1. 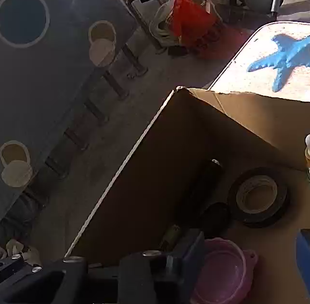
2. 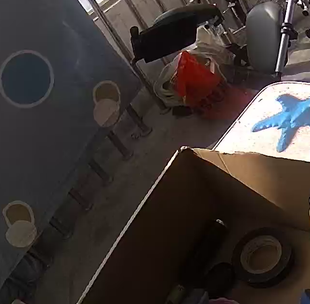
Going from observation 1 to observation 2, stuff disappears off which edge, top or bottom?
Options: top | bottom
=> bottom
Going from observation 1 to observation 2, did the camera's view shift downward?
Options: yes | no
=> no
